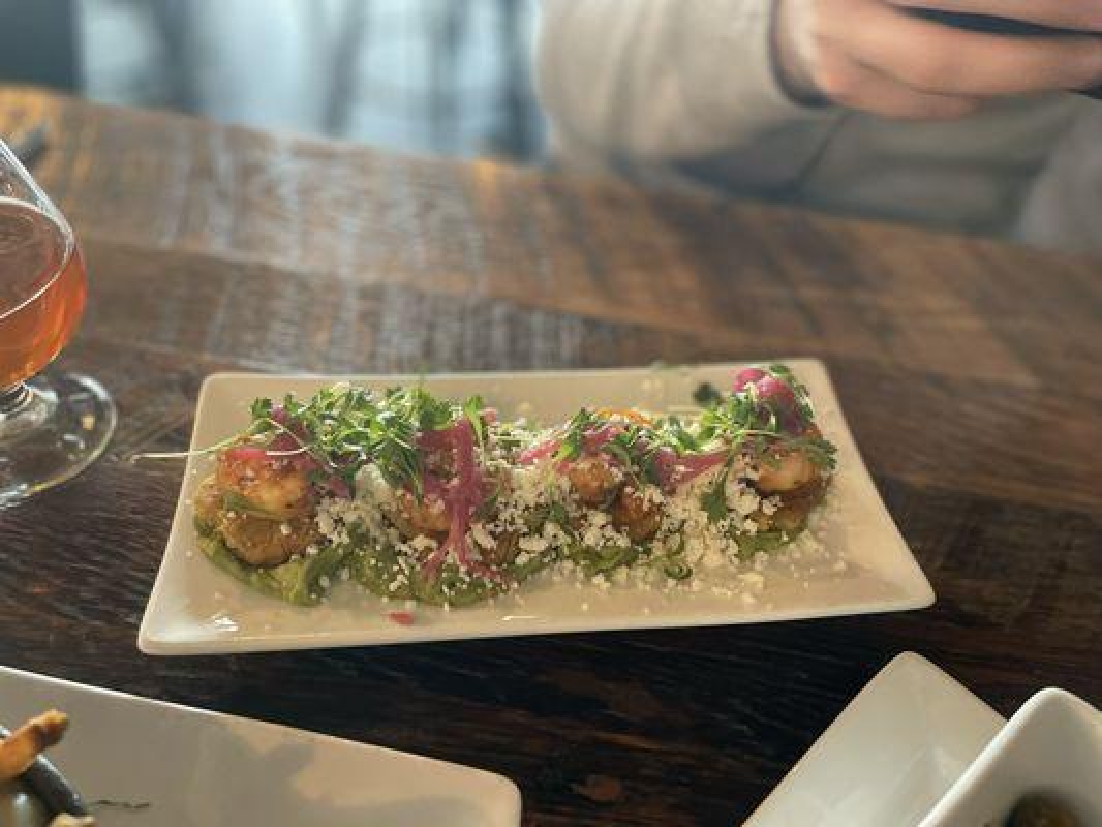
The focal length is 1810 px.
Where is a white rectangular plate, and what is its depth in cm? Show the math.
Pixel: (542, 602)
Edges: (164, 559), (890, 522)
Span in the image = sqrt((890 - 164)^2 + (559 - 522)^2) = 727 px
Actual span: about 26.5 cm
Depth = focal length * actual span / span in the image = 1810 * 26.5 / 727 = 66.0 cm
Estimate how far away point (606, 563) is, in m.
0.67
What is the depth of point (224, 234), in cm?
86.7
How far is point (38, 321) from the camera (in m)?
0.68
